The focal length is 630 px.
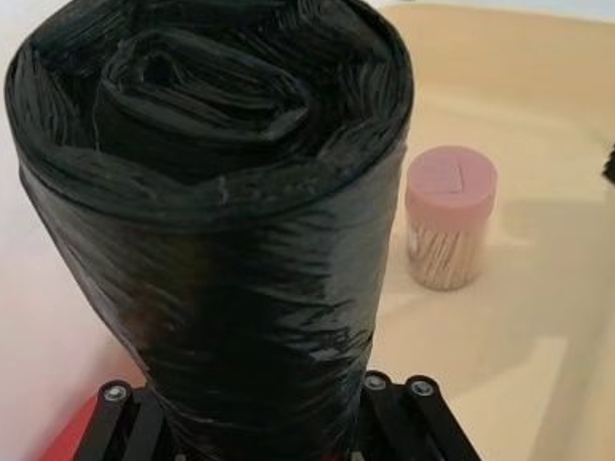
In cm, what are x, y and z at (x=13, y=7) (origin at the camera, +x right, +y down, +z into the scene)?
(-11.9, -9.1, 24.9)

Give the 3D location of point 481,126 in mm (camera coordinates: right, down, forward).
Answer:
(132, -78, 500)

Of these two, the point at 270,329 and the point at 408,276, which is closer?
the point at 270,329

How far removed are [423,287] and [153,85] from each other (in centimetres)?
33.6

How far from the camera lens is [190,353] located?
0.278 feet

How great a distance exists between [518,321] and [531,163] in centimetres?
13.8

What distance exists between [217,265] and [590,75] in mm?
463

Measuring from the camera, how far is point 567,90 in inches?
18.93

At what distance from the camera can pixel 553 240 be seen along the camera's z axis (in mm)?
424

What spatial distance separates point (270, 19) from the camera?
0.302ft

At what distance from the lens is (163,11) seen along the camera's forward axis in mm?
92

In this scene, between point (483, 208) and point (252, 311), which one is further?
point (483, 208)

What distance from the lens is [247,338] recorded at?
82 millimetres

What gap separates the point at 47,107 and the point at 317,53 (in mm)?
38

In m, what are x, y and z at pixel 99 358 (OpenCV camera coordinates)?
(-0.116, 0.071, 0.336)

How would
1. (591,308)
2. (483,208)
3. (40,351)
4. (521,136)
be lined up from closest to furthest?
(40,351), (483,208), (591,308), (521,136)

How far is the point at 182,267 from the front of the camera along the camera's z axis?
0.231ft

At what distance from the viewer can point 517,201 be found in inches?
17.66

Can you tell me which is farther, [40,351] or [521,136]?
[521,136]

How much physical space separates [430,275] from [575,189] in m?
0.137

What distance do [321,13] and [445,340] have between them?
12.45 inches

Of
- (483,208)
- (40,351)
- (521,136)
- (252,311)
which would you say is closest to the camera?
(252,311)

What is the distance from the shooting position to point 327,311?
85 mm
